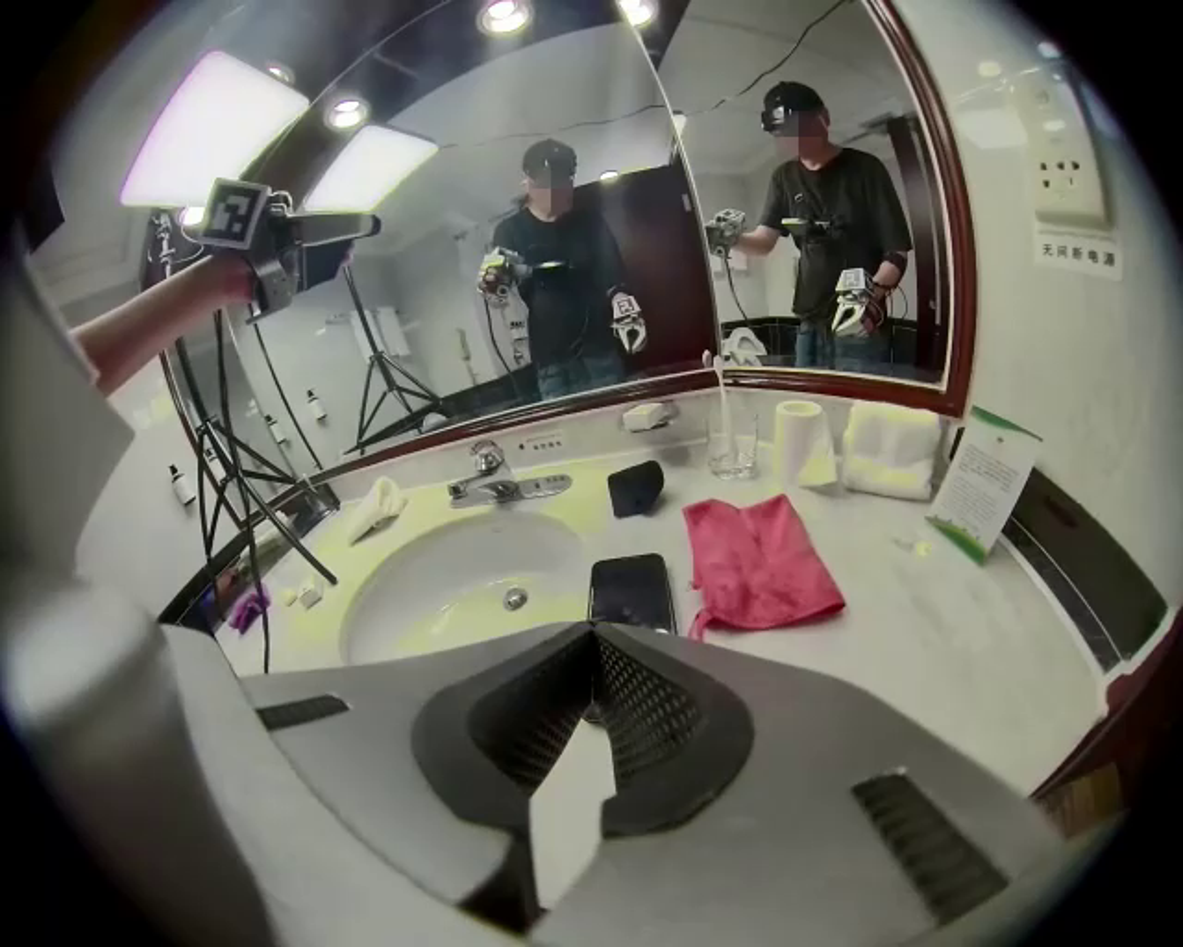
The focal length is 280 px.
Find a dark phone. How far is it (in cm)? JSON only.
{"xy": [631, 587], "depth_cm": 26.8}
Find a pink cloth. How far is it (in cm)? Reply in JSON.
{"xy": [762, 578], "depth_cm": 23.5}
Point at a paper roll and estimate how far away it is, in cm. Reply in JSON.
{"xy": [803, 442], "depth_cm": 31.9}
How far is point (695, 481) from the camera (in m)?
0.42
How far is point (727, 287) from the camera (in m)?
1.78
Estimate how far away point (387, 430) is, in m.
1.52
